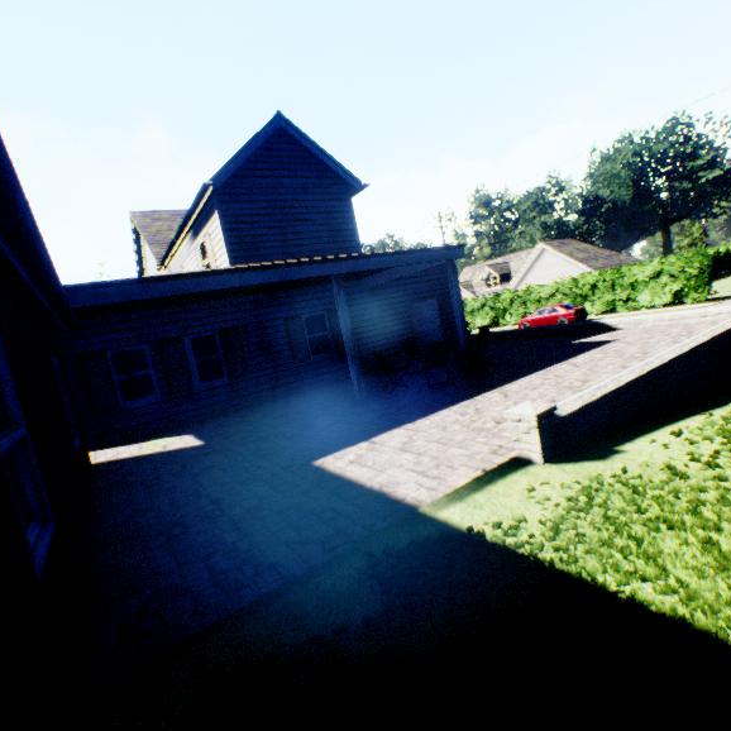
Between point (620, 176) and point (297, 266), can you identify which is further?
point (620, 176)

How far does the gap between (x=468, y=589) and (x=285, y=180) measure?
14.1 metres

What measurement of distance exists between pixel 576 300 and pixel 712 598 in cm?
3438

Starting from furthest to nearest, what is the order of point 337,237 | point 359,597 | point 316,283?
point 337,237
point 316,283
point 359,597

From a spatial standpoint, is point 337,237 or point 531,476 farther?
point 337,237

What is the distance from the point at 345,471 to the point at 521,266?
46532mm

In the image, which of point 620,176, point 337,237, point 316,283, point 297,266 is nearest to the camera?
point 297,266

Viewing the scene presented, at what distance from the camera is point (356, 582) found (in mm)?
3236

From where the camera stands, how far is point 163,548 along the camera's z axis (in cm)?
432

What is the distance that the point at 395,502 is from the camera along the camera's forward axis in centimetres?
432

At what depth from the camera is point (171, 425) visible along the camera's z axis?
38.7 ft

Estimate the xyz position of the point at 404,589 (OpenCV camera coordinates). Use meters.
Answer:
(0.28, 1.63, 2.98)

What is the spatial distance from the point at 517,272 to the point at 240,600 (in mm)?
49276

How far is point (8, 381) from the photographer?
303 cm

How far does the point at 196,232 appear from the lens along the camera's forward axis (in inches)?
594

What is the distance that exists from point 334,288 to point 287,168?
6.98 metres

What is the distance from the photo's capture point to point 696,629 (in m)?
2.28

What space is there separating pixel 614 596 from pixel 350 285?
13.7 meters

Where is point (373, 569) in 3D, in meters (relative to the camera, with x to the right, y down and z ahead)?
(0.06, 1.68, 3.35)

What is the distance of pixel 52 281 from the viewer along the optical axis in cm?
446

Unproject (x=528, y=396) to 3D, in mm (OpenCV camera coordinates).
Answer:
(2944, 554, 7453)

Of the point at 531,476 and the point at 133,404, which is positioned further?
the point at 133,404

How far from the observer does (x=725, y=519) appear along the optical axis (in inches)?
127
